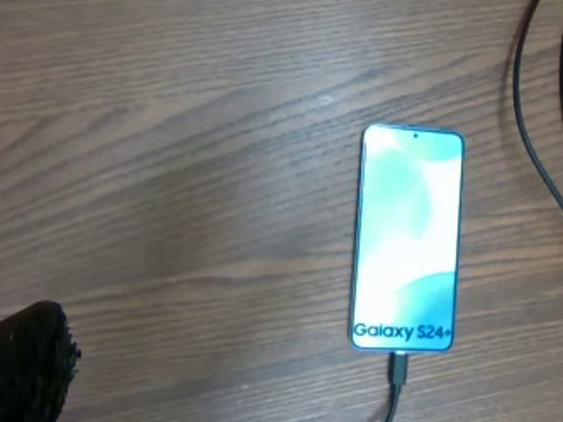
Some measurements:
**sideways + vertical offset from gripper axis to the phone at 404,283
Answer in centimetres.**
right: 4.5, then down: 19.2

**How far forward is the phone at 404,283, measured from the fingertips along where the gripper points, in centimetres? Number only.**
23.6

